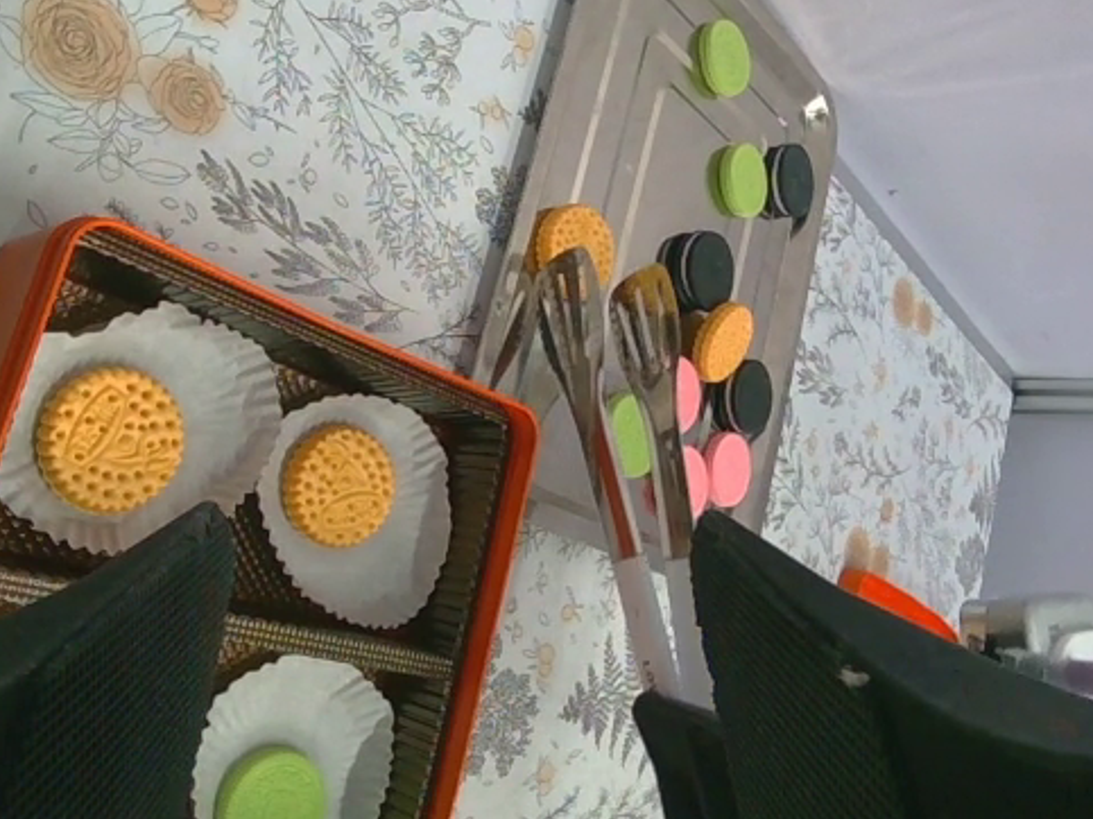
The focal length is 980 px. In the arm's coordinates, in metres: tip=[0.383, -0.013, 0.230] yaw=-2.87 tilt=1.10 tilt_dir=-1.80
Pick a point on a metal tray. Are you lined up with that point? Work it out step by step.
Metal tray: pixel (637, 130)
Going straight down, the gripper lands at: (7, 472)
Offset right in the picture ≈ 0.324 m
Offset up in the picture ≈ 0.176 m
Picture right, in the arm's axes = (cos(yaw), sin(yaw)) = (cos(-2.87), sin(-2.87)) = (-0.963, -0.268)
Picture up, in the arm's axes = (-sin(yaw), cos(yaw)) = (0.268, -0.963)
Move = offset right × picture right + offset up × picture up = 0.324 × (-0.963, -0.268) + 0.176 × (0.268, -0.963) = (-0.265, -0.256) m
Target = tip + move = (0.383, -0.013) + (-0.265, -0.256) = (0.118, -0.269) m
Distance to move = √((-0.265)² + (-0.256)²) = 0.368 m
Lined up (within 0.02 m)? 0.368 ≥ 0.02, so no
